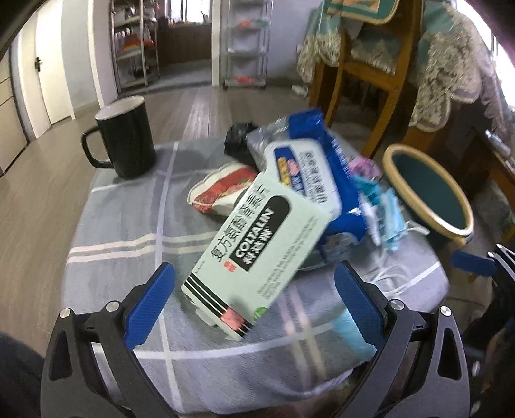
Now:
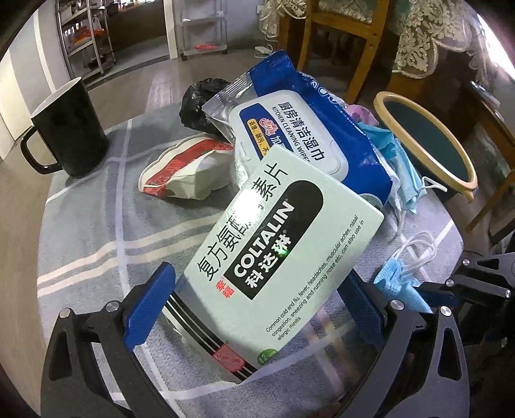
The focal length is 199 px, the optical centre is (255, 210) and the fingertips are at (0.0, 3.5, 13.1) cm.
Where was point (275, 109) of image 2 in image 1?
[300, 155]
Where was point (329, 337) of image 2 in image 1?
[305, 333]
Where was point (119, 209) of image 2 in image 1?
[161, 212]
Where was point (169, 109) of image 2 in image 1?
[209, 140]
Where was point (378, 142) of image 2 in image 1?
[367, 191]
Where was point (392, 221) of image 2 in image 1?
[375, 256]
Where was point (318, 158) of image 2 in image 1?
[322, 201]
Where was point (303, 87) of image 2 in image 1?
[325, 143]
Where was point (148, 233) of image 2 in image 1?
[182, 234]
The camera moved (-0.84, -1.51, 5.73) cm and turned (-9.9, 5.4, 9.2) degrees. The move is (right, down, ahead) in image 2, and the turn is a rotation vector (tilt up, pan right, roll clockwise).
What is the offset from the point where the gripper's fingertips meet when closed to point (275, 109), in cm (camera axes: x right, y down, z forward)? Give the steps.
Match in image 1: (300, 155)
Lens distortion: small
Corrected for the turn = (300, 155) rotated by (9.9, -5.4, -9.2) degrees = (270, 112)
Disparity in x = 270 - 275 = -5 px, too small to triangulate
Depth ≈ 13.0 cm
Right of the camera ≈ 1.4 cm
Down from the camera ≈ -7.3 cm
Offset = (right, down, depth) - fingertips = (1.4, -7.3, 13.0) - (0.0, 3.5, 13.1) = (1.4, -10.8, -0.1) cm
Between the fingers? no
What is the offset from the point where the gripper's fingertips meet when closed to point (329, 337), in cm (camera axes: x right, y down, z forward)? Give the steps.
Match in image 1: (305, 333)
Lens distortion: too large to triangulate
Depth ≈ 11.3 cm
Right of the camera ≈ 5.3 cm
Down from the camera ≈ 9.0 cm
Offset = (right, down, depth) - fingertips = (5.3, 9.0, 11.3) - (0.0, 3.5, 13.1) = (5.3, 5.5, -1.8) cm
Between the fingers? no
